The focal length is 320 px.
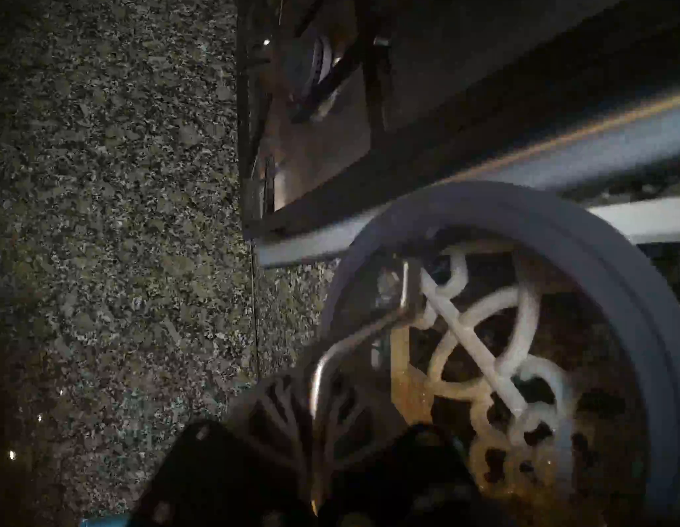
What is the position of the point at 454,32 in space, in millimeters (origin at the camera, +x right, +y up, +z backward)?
(49, 98, -129)

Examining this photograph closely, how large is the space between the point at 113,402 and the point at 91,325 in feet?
0.297

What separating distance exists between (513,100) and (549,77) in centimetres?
1.4

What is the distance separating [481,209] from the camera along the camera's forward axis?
8.7 centimetres

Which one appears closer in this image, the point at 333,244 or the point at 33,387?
the point at 333,244

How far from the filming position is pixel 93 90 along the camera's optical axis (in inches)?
13.21

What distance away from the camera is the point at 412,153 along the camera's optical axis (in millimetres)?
140

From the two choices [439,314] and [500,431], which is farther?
[439,314]

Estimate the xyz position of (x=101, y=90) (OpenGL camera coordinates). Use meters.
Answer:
(-0.291, 0.219, -0.341)

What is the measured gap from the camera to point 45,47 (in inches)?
11.86

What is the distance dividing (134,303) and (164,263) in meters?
0.059

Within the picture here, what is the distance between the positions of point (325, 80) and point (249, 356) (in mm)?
330

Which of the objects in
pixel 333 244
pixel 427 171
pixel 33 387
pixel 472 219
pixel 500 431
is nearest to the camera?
pixel 472 219

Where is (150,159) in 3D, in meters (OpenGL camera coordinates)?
(-0.230, 0.130, -0.368)

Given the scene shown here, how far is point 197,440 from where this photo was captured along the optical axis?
72 millimetres

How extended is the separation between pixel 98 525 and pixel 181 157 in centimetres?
40.3

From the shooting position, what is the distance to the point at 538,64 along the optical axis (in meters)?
0.092

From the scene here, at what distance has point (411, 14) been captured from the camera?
14.6cm

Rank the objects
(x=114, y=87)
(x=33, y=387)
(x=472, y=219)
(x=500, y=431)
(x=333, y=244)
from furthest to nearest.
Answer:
1. (x=114, y=87)
2. (x=33, y=387)
3. (x=333, y=244)
4. (x=500, y=431)
5. (x=472, y=219)

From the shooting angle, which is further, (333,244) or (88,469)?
(88,469)

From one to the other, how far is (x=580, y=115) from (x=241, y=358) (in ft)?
1.322

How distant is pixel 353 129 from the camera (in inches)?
7.27

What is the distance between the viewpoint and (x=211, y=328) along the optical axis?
15.09 inches
